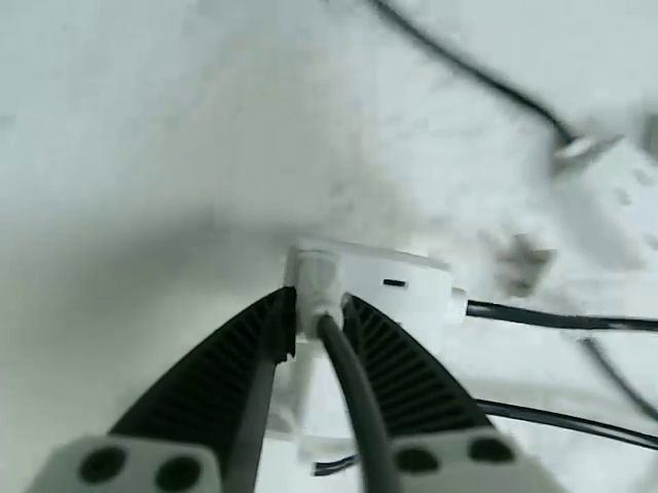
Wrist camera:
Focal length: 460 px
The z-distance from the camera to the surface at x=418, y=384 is 97 mm.
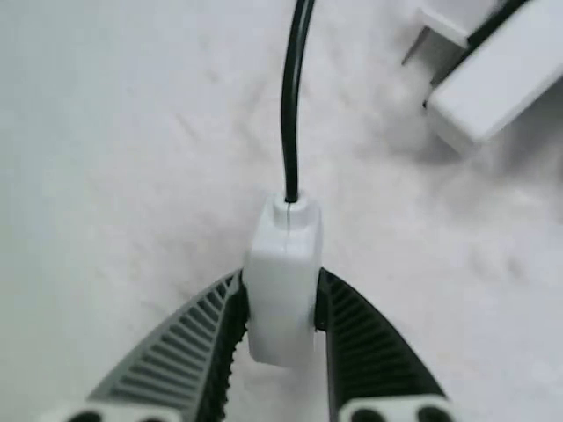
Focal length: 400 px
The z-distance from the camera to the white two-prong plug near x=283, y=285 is 112 mm.
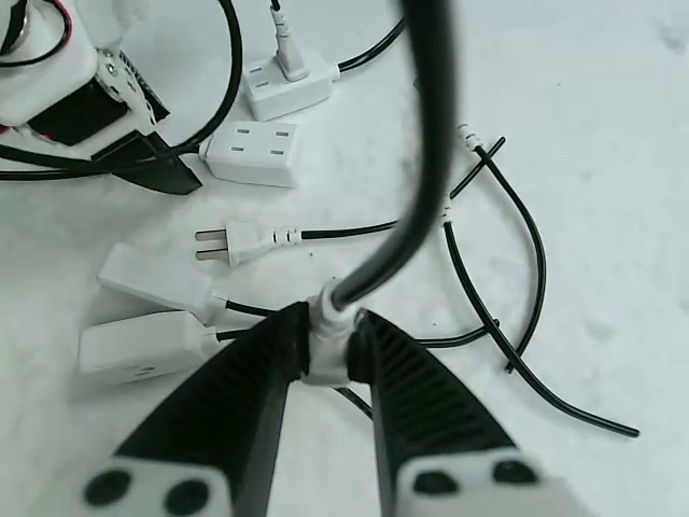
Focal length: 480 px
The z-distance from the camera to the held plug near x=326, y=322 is 127 mm.
